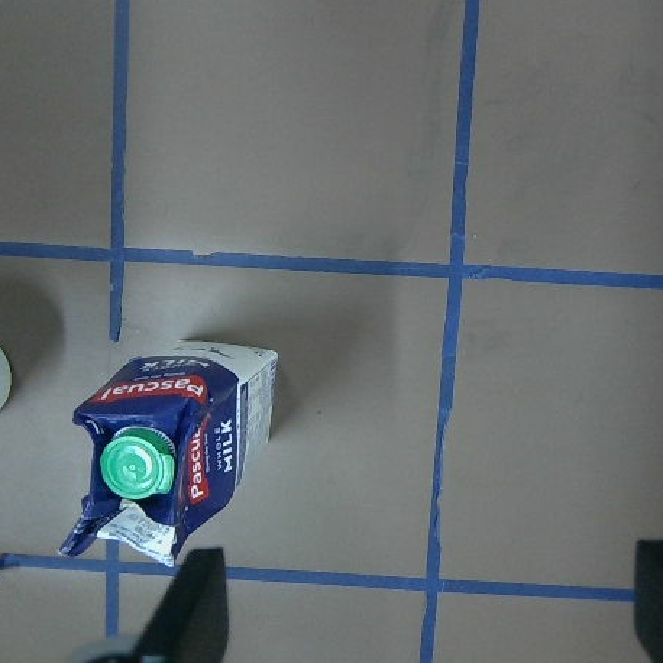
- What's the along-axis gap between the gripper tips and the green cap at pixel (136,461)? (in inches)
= 5.7
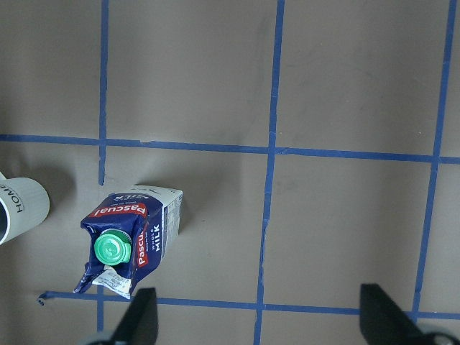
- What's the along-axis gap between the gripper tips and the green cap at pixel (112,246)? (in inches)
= 5.6
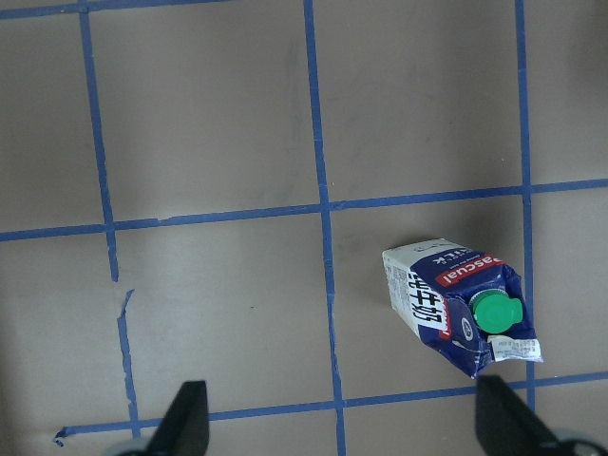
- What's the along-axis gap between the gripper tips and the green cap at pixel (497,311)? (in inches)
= 6.5
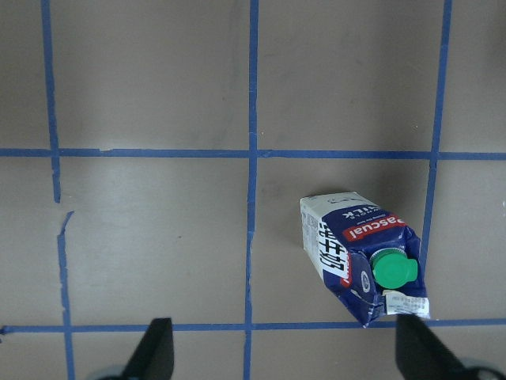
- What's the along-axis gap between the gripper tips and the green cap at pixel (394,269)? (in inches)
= 5.3
